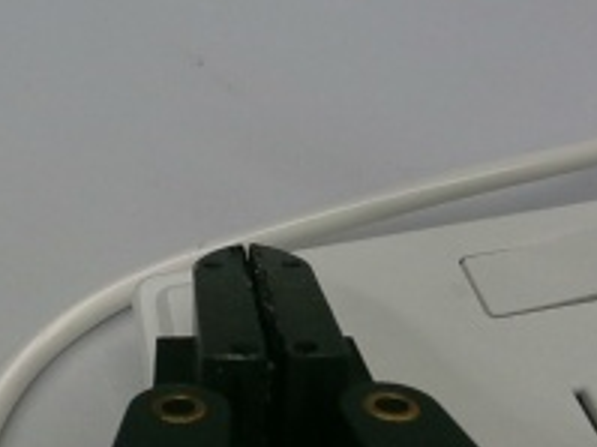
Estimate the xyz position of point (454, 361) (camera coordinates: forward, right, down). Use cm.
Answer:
(11.6, 2.6, 2.4)

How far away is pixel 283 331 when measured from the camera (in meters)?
0.079

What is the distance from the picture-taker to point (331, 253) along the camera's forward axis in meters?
0.128

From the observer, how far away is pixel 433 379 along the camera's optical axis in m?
0.113

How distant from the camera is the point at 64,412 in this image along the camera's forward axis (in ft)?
0.415

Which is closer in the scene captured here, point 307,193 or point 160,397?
point 160,397

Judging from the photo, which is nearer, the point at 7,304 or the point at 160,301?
the point at 160,301

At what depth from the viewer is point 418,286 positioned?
0.125 m

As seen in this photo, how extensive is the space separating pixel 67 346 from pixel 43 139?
69mm

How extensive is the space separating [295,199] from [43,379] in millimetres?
77

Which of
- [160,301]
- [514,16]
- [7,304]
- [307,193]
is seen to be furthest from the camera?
[514,16]

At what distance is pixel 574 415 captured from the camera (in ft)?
0.366

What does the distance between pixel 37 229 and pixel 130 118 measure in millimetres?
46

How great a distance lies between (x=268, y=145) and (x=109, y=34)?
0.240ft

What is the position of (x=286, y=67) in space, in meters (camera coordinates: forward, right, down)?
(0.205, -0.005, -0.048)

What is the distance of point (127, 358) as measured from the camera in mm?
136

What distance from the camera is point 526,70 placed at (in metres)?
0.211

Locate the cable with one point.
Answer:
(394, 202)

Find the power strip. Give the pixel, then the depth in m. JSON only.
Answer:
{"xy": [592, 352], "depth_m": 0.120}
